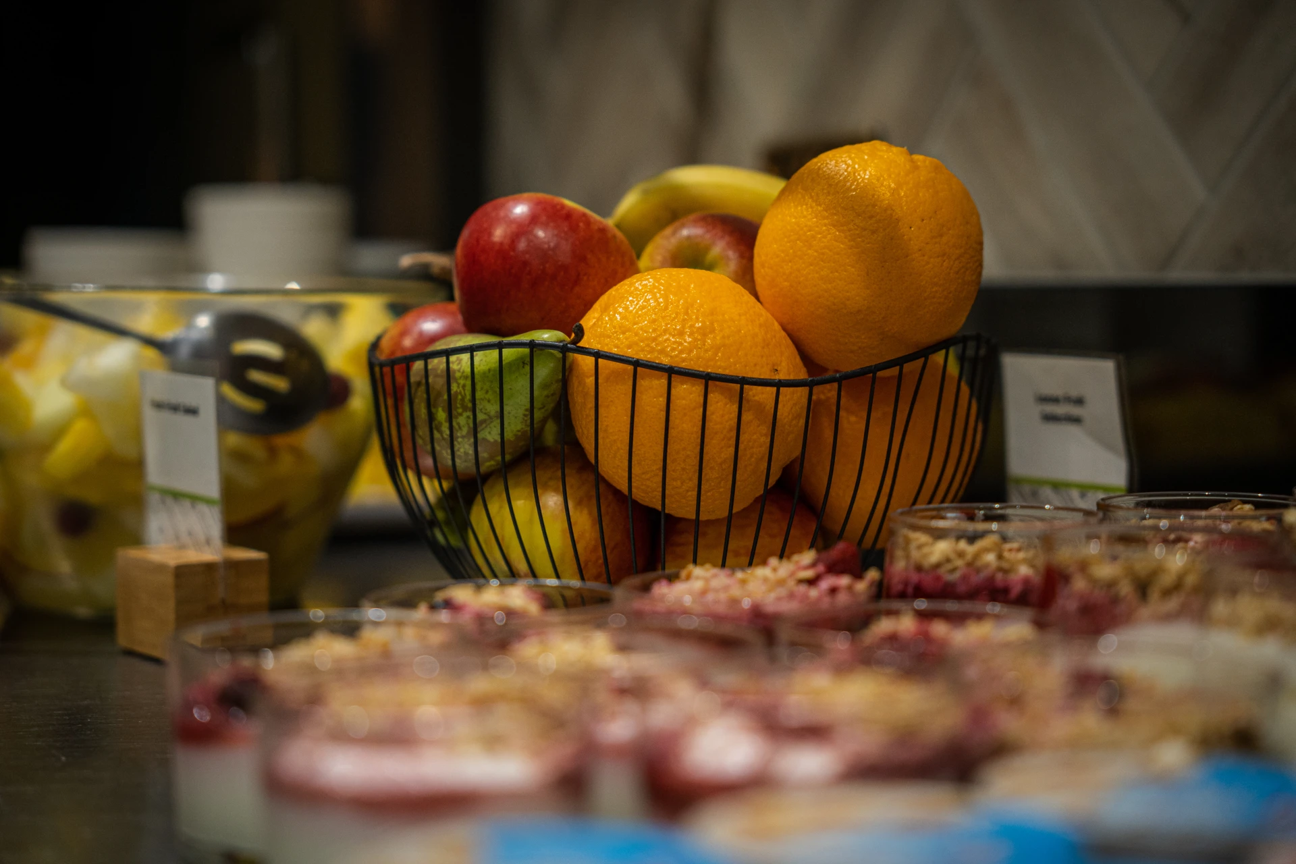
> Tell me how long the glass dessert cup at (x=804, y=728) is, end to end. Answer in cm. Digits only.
7.9
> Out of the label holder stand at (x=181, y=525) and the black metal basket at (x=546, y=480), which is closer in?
black metal basket
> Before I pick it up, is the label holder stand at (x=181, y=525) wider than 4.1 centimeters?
Yes.
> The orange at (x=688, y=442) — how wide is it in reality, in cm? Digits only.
8.5
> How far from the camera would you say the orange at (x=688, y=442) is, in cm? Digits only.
63.7
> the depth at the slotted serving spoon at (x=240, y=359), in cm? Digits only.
79.6
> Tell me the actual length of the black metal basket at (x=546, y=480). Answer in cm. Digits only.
20.9
